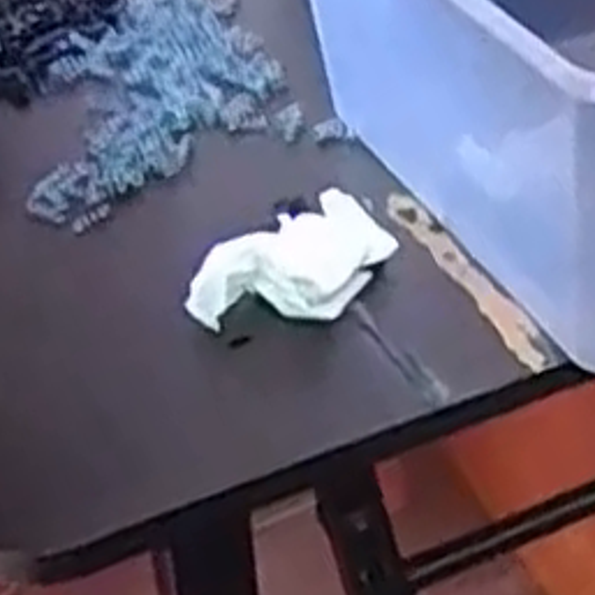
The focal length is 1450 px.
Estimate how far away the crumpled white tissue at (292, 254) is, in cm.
61.0
